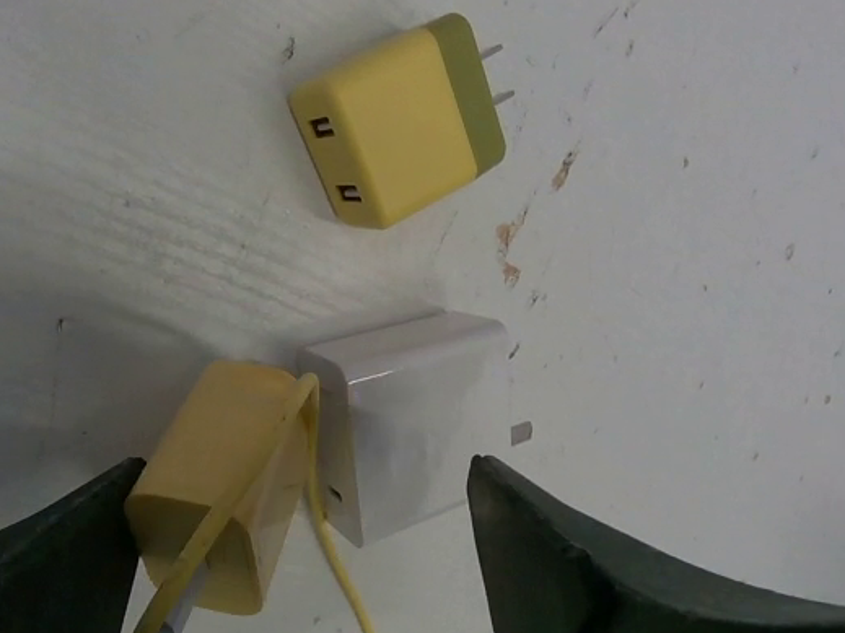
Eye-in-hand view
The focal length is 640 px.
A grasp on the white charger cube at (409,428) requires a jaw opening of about six centimetres.
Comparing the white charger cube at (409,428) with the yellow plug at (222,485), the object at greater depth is the white charger cube.
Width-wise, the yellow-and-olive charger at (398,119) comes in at five centimetres.
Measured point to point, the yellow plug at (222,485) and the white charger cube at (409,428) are seven centimetres apart.
